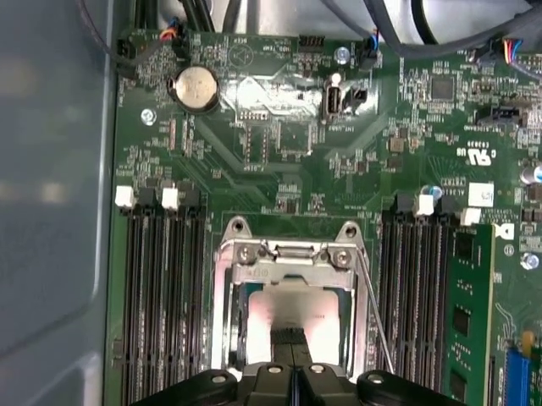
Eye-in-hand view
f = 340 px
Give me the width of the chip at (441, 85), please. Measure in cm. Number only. 1.1
